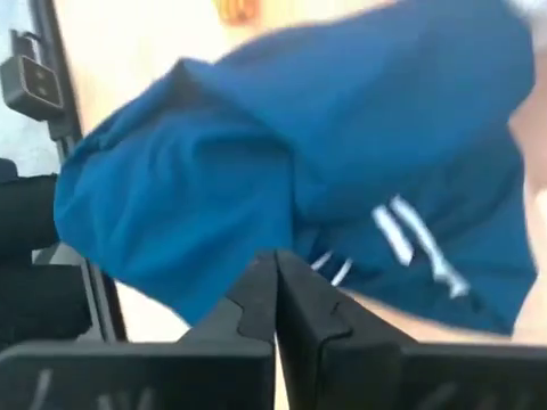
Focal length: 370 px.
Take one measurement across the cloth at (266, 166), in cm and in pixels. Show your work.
Actual span ≈ 30.8 cm
Edge pixels: (63, 166), (522, 166)
Span in pixels = 522 - 63 = 459 px
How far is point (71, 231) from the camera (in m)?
0.235
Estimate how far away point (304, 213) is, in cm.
18.8
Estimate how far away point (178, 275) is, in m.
0.212
